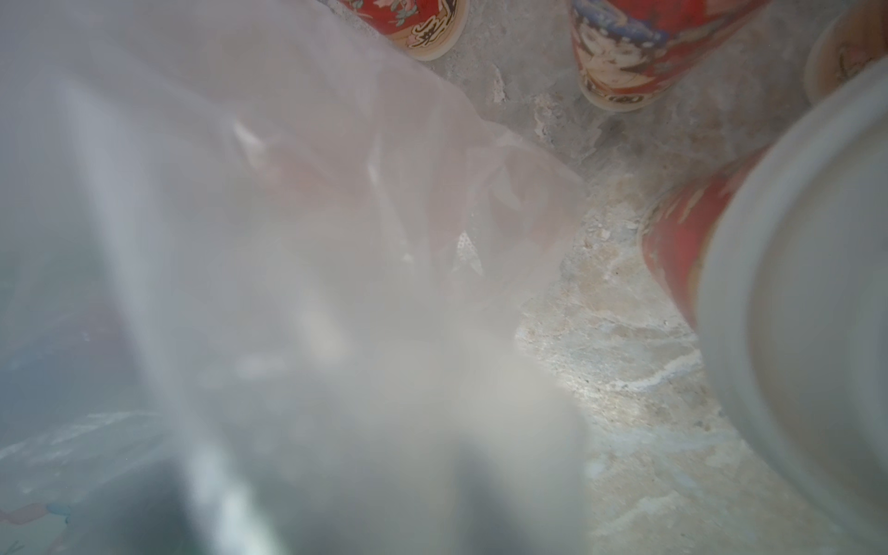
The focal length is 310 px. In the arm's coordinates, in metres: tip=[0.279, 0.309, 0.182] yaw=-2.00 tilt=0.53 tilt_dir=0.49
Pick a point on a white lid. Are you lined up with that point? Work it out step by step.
White lid: pixel (793, 284)
Going straight down, the gripper lands at: (516, 316)
Error right in the image ≈ 0.070 m
Error up in the image ≈ 0.056 m
Image right, in the arm's axes = (cos(yaw), sin(yaw)) = (cos(-2.00), sin(-2.00)) = (-0.416, -0.909)
Image up, in the arm's axes = (-sin(yaw), cos(yaw)) = (0.909, -0.416)
Move = error right × image right + error up × image up = 0.070 × (-0.416, -0.909) + 0.056 × (0.909, -0.416) = (0.022, -0.087) m
New position = tip + move = (0.279, 0.309) + (0.022, -0.087) = (0.301, 0.222) m
Distance to move = √(0.022² + (-0.087)²) = 0.090 m
Lined up (within 0.02 m)? 0.090 ≥ 0.02, so no
